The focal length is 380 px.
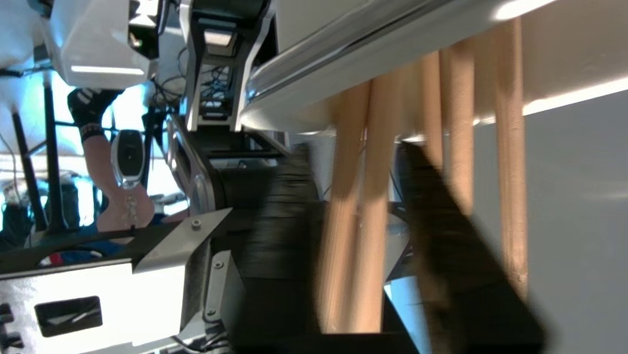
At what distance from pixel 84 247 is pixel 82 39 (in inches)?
15.78

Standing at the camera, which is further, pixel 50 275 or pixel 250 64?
pixel 250 64

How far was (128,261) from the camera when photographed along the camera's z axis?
0.353 m

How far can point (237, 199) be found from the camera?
1.516ft

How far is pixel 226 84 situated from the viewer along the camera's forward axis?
0.711 m

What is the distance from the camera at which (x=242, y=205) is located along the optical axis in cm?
45.5

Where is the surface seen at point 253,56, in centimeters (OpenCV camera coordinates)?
(-10.7, -21.3, 66.3)

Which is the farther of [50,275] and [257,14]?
[257,14]

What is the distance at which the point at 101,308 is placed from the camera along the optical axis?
37.4cm

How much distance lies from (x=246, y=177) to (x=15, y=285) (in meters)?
0.262

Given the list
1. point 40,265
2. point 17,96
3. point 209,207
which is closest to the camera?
point 40,265

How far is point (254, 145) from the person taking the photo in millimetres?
673

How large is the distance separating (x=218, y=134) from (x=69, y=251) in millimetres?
385

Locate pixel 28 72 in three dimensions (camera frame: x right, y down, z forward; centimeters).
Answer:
(-82.9, -30.4, 109.5)

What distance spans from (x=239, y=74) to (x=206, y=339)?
44.5 cm

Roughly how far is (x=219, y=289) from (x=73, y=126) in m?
1.157

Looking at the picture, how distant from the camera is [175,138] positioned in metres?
0.683

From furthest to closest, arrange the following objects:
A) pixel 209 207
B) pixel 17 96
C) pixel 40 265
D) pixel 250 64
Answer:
pixel 17 96
pixel 250 64
pixel 209 207
pixel 40 265

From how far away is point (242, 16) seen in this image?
612 mm

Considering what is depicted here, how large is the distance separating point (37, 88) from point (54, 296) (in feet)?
3.788

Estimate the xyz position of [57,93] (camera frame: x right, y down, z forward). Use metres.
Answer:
(-0.857, -0.279, 1.261)

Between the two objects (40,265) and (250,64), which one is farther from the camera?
(250,64)

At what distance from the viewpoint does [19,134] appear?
1.378m
